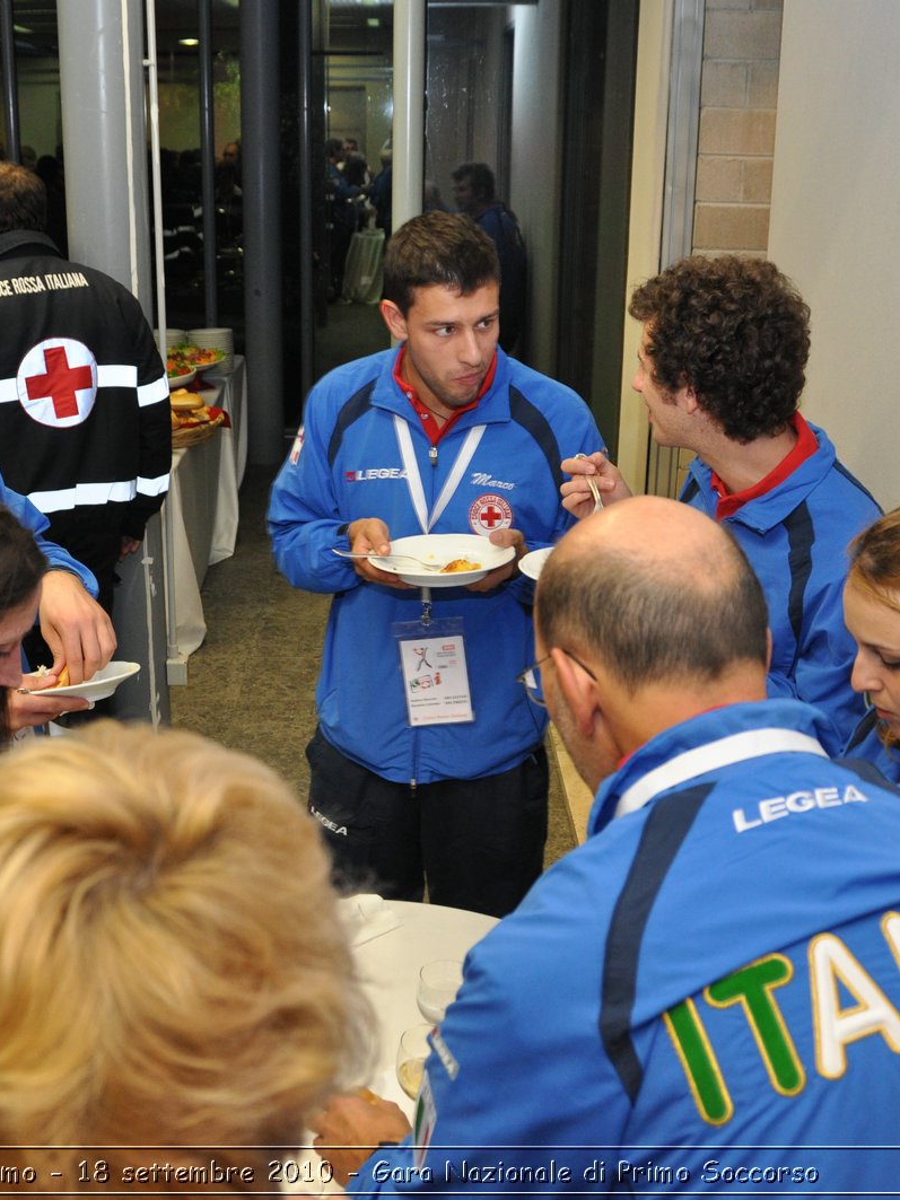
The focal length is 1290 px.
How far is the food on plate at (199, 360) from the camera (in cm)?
723.2
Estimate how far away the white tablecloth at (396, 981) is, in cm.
215.2
